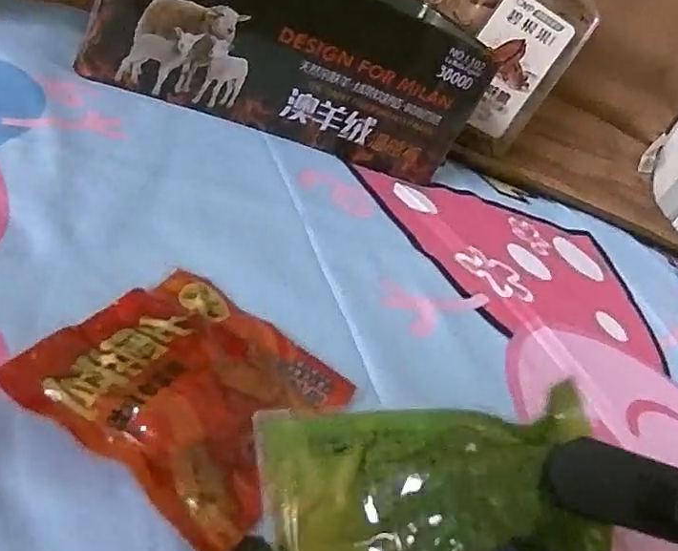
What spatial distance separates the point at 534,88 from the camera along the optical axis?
46.0 cm

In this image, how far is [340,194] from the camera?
0.325m

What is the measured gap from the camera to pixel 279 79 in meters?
0.331

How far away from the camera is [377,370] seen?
9.22 inches

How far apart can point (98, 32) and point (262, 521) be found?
0.236m

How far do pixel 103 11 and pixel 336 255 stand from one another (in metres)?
0.153

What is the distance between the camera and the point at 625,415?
298 mm

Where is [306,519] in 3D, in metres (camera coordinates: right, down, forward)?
(-0.007, 0.050, 0.141)

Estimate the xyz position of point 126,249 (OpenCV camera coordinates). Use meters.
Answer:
(-0.067, -0.009, 0.220)

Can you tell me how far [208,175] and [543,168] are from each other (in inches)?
13.17

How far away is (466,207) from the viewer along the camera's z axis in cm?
39.5

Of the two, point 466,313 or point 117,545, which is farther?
point 466,313

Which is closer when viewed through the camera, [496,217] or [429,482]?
[429,482]

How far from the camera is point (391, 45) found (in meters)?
0.335

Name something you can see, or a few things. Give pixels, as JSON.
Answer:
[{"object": "green snack packet", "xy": [429, 544]}]

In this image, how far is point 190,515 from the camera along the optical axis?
15.0cm

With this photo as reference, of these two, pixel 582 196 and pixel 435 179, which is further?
pixel 582 196

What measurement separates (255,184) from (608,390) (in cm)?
18.2
